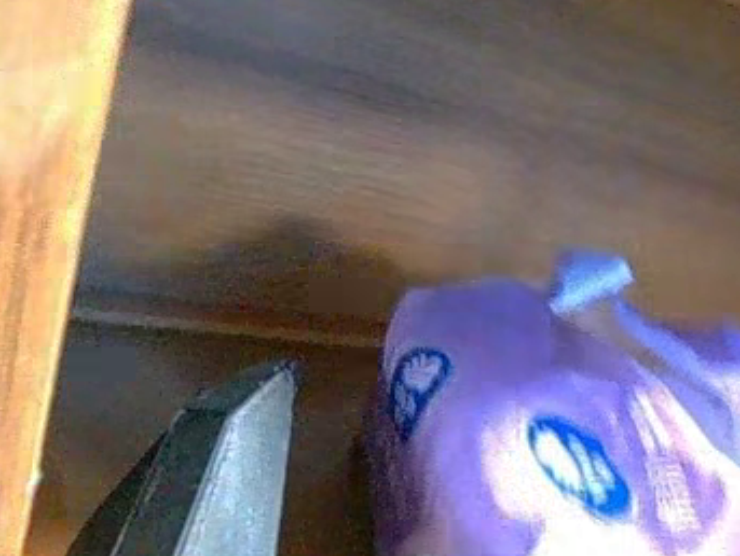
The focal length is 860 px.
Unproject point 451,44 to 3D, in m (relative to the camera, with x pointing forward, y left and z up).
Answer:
(0.260, -0.025, 0.070)

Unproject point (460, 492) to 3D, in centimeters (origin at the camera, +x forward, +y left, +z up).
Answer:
(14.2, -1.5, -3.6)

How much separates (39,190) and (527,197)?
0.768ft

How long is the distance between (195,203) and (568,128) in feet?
0.409

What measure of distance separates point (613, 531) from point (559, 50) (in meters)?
0.179

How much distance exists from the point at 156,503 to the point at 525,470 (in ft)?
0.256

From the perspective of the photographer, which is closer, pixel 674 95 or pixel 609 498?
pixel 609 498

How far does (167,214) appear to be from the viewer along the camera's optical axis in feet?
0.832

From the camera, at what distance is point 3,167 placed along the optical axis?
7.6 centimetres

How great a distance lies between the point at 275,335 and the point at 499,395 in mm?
116

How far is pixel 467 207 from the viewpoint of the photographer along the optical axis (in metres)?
0.288

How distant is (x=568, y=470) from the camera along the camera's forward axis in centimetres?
14.3

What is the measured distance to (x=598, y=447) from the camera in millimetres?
148

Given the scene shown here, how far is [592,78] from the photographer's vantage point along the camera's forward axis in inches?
11.07

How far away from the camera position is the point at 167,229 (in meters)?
0.255

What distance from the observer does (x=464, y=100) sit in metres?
0.271

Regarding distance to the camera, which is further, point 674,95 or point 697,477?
point 674,95

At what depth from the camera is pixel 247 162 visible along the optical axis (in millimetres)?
256

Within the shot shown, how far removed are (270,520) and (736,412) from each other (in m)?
0.110

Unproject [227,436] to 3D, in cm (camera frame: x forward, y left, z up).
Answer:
(8.9, 1.5, -1.6)
